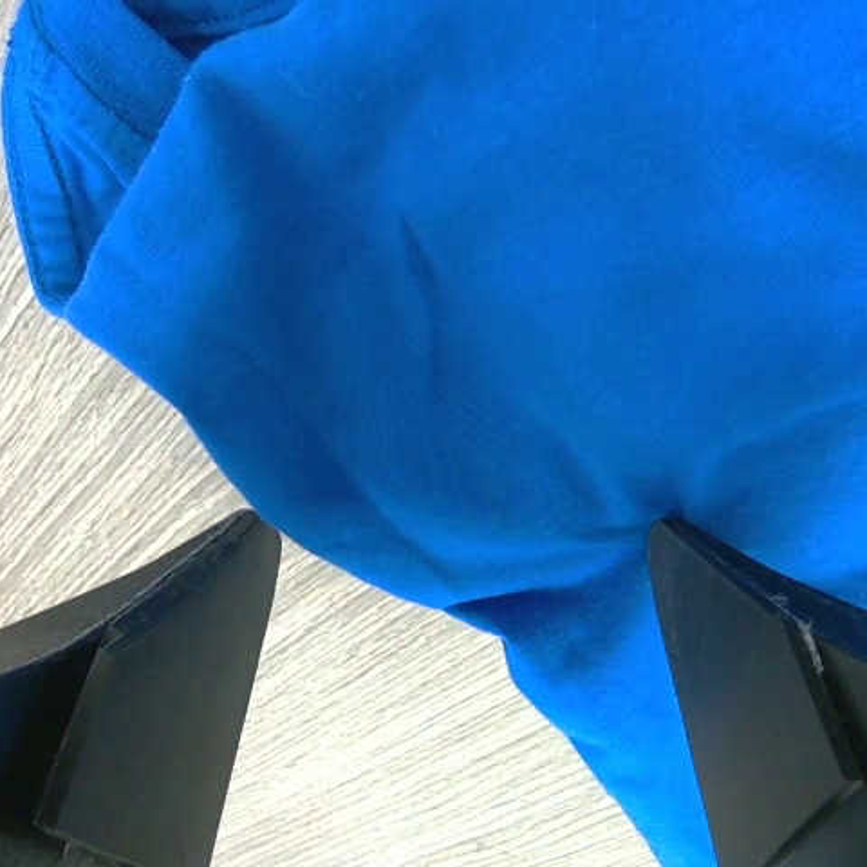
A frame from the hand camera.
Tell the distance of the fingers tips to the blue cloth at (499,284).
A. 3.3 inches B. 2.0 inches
B.
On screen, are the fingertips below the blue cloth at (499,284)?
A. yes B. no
A.
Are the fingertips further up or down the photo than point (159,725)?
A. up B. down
A.
